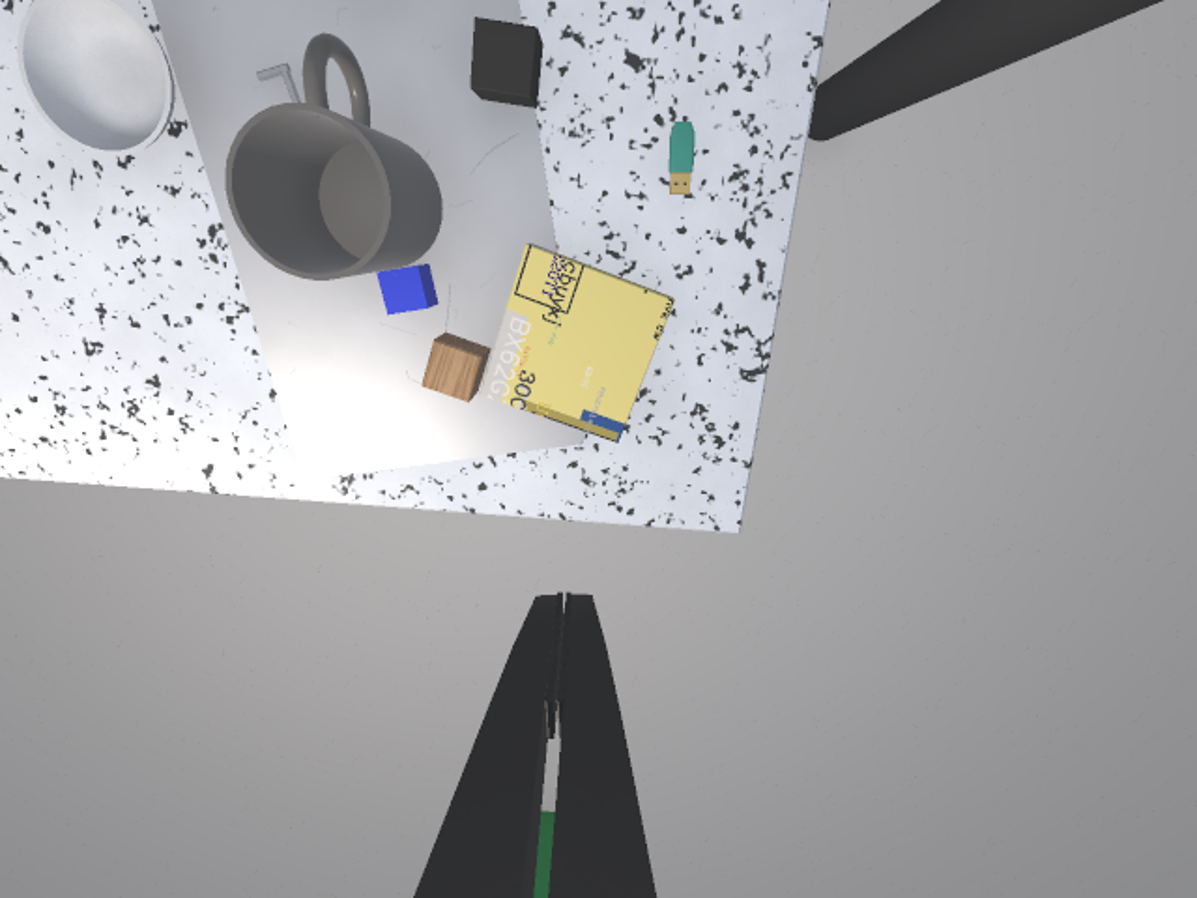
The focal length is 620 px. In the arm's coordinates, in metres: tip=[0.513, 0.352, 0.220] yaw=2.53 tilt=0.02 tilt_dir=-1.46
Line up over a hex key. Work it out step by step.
Hex key: pixel (287, 77)
Where the gripper would land: (592, 363)
Offset right in the picture: about -0.172 m
Offset up in the picture: about 0.167 m
Picture right, in the arm's axes = (cos(yaw), sin(yaw)) = (cos(2.53), sin(2.53)) = (-0.819, 0.574)
Picture up, in the arm's axes = (-sin(yaw), cos(yaw)) = (-0.574, -0.819)
Move = offset right * picture right + offset up * picture up = -0.172 * (-0.819, 0.574) + 0.167 * (-0.574, -0.819) = (0.045, -0.236) m
New position = tip + move = (0.513, 0.352) + (0.045, -0.236) = (0.558, 0.116) m
Distance to move = sqrt(0.045^2 + (-0.236)^2) = 0.240 m
Lined up to begin with (within 0.02 m)? 0.240 >= 0.02, so no
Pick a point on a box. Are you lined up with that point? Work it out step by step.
Box: pixel (575, 343)
Where the gripper would land: (592, 363)
Offset right in the picture: about -0.011 m
Offset up in the picture: about 0.013 m
Picture right, in the arm's axes = (cos(yaw), sin(yaw)) = (cos(2.53), sin(2.53)) = (-0.819, 0.574)
Picture up, in the arm's axes = (-sin(yaw), cos(yaw)) = (-0.574, -0.819)
Move = offset right * picture right + offset up * picture up = -0.011 * (-0.819, 0.574) + 0.013 * (-0.574, -0.819) = (0.002, -0.017) m
New position = tip + move = (0.513, 0.352) + (0.002, -0.017) = (0.515, 0.335) m
Distance to move = sqrt(0.002^2 + (-0.017)^2) = 0.017 m
Lined up (within 0.02 m)? 0.017 < 0.02, so yes
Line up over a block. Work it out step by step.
Block: pixel (505, 62)
Where the gripper would land: (592, 363)
Offset right in the picture: about -0.041 m
Offset up in the picture: about 0.164 m
Picture right, in the arm's axes = (cos(yaw), sin(yaw)) = (cos(2.53), sin(2.53)) = (-0.819, 0.574)
Picture up, in the arm's axes = (-sin(yaw), cos(yaw)) = (-0.574, -0.819)
Move = offset right * picture right + offset up * picture up = -0.041 * (-0.819, 0.574) + 0.164 * (-0.574, -0.819) = (-0.061, -0.158) m
New position = tip + move = (0.513, 0.352) + (-0.061, -0.158) = (0.452, 0.194) m
Distance to move = sqrt((-0.061)^2 + (-0.158)^2) = 0.169 m
Lined up to begin with (within 0.02 m)? 0.169 >= 0.02, so no
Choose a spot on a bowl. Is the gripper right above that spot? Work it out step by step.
Bowl: pixel (96, 73)
Where the gripper would land: (592, 363)
Offset right in the picture: about -0.282 m
Offset up in the picture: about 0.172 m
Picture right, in the arm's axes = (cos(yaw), sin(yaw)) = (cos(2.53), sin(2.53)) = (-0.819, 0.574)
Picture up, in the arm's axes = (-sin(yaw), cos(yaw)) = (-0.574, -0.819)
Move = offset right * picture right + offset up * picture up = -0.282 * (-0.819, 0.574) + 0.172 * (-0.574, -0.819) = (0.132, -0.303) m
New position = tip + move = (0.513, 0.352) + (0.132, -0.303) = (0.645, 0.049) m
Distance to move = sqrt(0.132^2 + (-0.303)^2) = 0.331 m
Lined up (within 0.02 m)? 0.331 >= 0.02, so no
